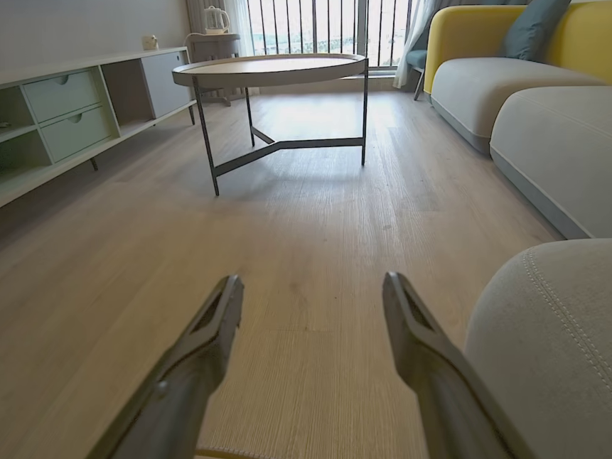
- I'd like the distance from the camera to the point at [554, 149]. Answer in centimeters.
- ~100.5 centimeters.
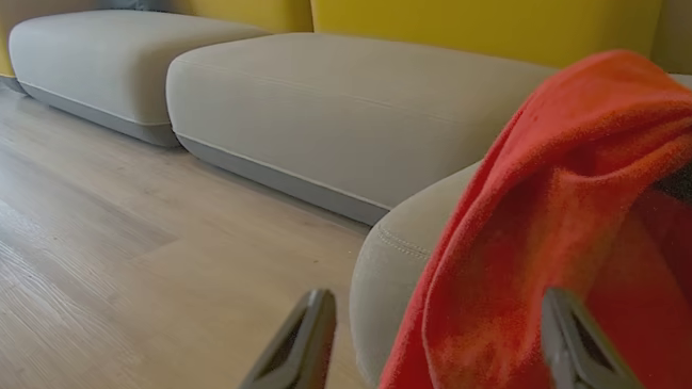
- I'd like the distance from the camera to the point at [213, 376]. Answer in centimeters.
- ~89.9 centimeters.
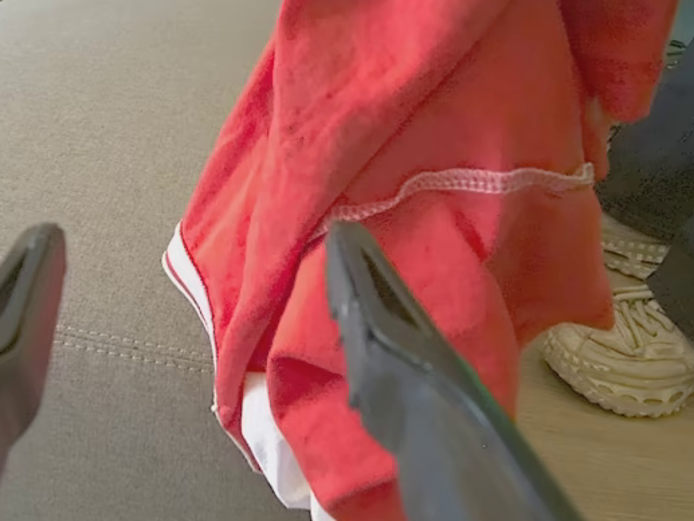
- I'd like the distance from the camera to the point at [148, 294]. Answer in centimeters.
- ~38.1 centimeters.
